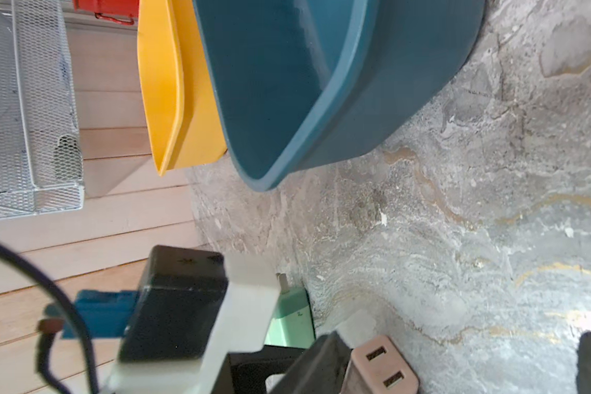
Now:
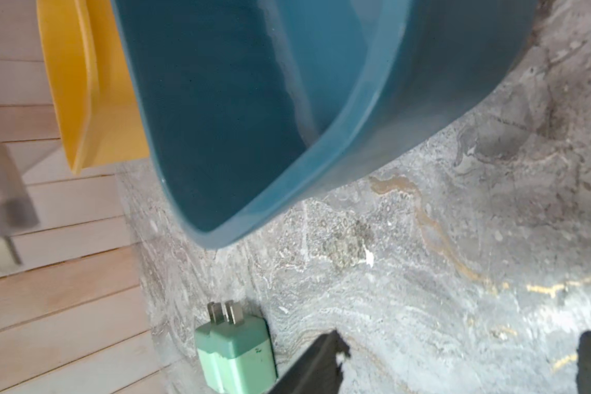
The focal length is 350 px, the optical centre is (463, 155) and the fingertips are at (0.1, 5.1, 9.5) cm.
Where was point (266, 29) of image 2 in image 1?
[306, 43]
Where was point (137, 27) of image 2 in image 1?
[216, 46]
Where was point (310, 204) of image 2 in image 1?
[339, 181]
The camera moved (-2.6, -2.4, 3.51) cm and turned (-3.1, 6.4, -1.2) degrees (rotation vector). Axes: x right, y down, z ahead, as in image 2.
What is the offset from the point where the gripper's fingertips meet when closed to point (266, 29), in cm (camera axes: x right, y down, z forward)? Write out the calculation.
In image 1: (306, 43)
Lens distortion: small, but non-square pixels can throw off triangulation
Estimated depth ≈ 19.1 cm
Right of the camera ≈ -10.7 cm
Down from the camera ≈ -6.5 cm
Offset = (right, down, depth) - fingertips = (-10.7, -6.5, 19.1) - (0.1, 5.1, 9.5) = (-10.8, -11.6, 9.6) cm
Between the fingers? no
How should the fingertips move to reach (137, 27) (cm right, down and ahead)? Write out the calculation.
In image 1: (216, 46)
Lens distortion: small
With the camera's turn undone = (216, 46) rotated by (3.1, -6.4, 1.2) degrees = (149, 7)
Shift in y = 7 - 27 = -20 px
Pixels from centre = 7 - 155 = -148 px
Depth = (focal length × move down - pixels from centre × move ahead) / shift = (350 × (-2.4) - (-148) × 3.51) / (-20) = (-840 - (-519.48)) / (-20) = -320.52 / (-20) = 16.0 cm
Right of the camera ≈ -14.9 cm
Down from the camera ≈ -5.5 cm
Offset = (right, down, depth) - fingertips = (-14.9, -5.5, 16.0) - (0.1, 5.1, 9.5) = (-15.0, -10.6, 6.5) cm
Between the fingers? no
